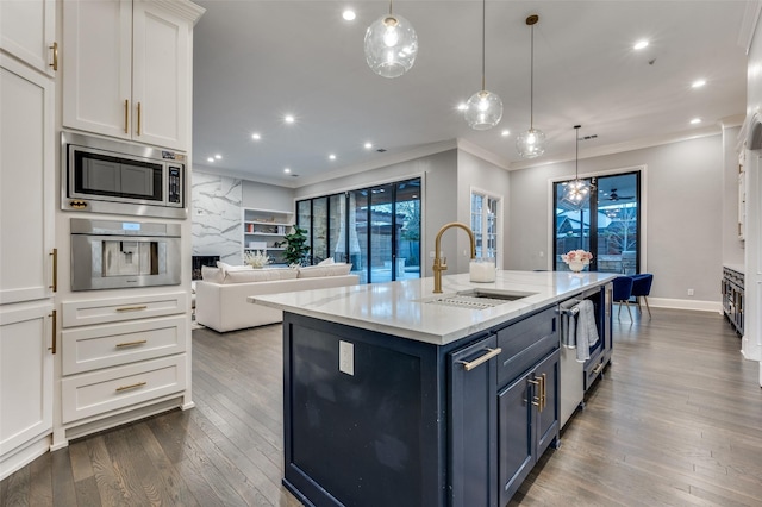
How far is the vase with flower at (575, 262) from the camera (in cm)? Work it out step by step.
Endpoints: (561, 257), (592, 257)
Physical size ~ 31.1 cm
Apparent size = 592 - 561 = 31 px
Focal length ~ 340 px
Depth = focal length * physical size / apparent size = 340 * 31.1 / 31 = 341.1 cm
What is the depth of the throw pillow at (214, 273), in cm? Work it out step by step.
Endpoints: (201, 274), (224, 274)
Physical size ~ 31.4 cm
Apparent size = 224 - 201 = 23 px
Depth = focal length * physical size / apparent size = 340 * 31.4 / 23 = 464.2 cm
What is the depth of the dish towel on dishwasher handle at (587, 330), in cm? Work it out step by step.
Endpoints: (586, 299), (587, 359)
Physical size ~ 36.8 cm
Apparent size = sqrt((587 - 586)**2 + (359 - 299)**2) = 60 px
Depth = focal length * physical size / apparent size = 340 * 36.8 / 60 = 208.5 cm
